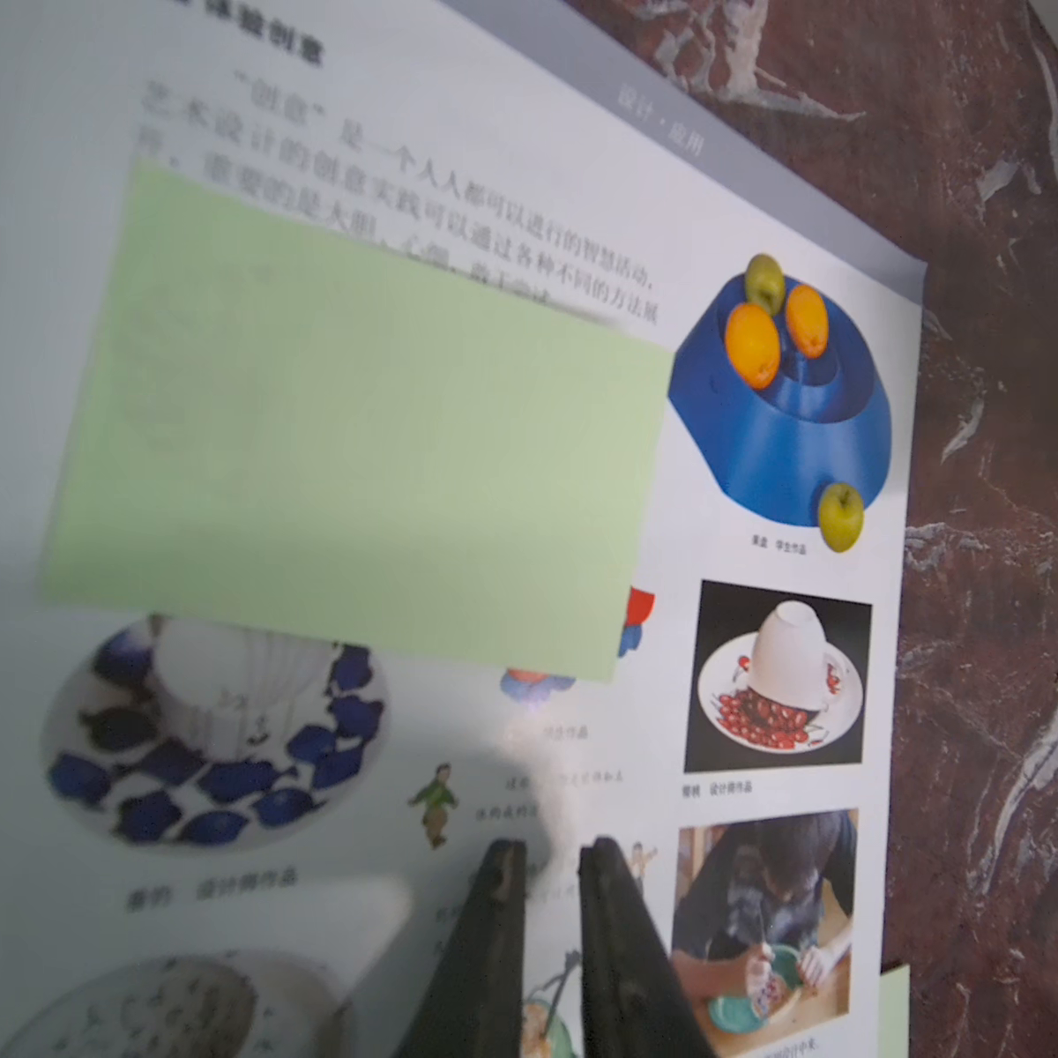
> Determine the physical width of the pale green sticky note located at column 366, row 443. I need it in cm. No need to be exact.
Around 5 cm
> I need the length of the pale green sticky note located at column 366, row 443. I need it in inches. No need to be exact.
Around 3 in
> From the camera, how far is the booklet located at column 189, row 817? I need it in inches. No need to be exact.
Around 3 in
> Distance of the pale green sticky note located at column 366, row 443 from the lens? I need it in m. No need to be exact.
Around 0.08 m
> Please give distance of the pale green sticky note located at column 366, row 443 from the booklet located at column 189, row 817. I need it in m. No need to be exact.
Around 0.05 m
